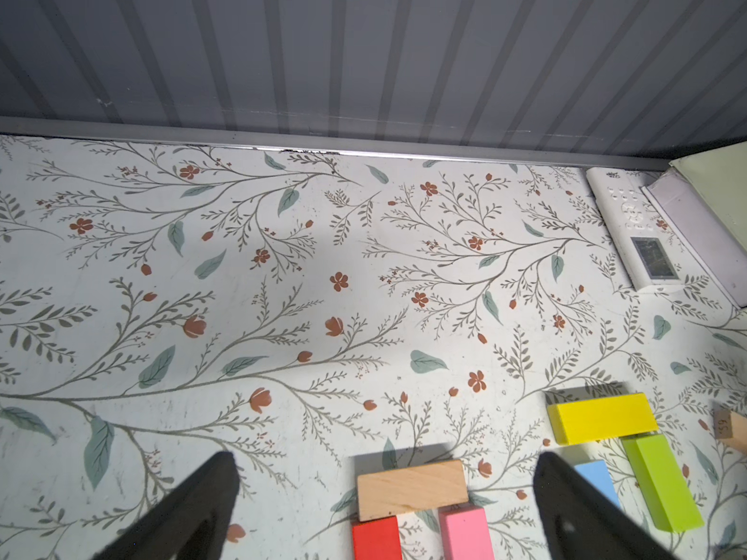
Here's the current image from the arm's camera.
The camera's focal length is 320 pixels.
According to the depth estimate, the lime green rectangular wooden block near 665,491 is 9.7 inches from the camera.
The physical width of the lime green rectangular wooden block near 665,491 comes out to 1.4 inches.
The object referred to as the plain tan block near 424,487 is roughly 2.9 inches long.
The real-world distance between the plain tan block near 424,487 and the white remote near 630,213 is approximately 14.3 inches.
